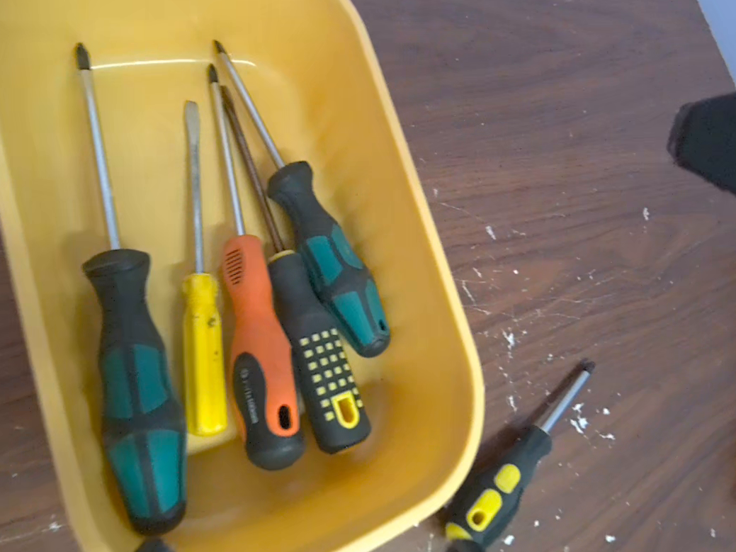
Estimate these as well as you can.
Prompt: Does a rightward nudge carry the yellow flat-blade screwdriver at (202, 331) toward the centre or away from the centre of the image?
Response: Toward the centre.

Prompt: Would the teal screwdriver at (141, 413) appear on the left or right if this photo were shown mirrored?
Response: Right.

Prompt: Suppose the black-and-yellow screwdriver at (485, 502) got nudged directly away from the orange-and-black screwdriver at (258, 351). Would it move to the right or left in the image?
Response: Right.

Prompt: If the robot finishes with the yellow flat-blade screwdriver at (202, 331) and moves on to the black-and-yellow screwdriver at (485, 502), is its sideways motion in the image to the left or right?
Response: Right.

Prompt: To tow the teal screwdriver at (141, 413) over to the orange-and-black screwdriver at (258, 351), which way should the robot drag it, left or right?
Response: Right.

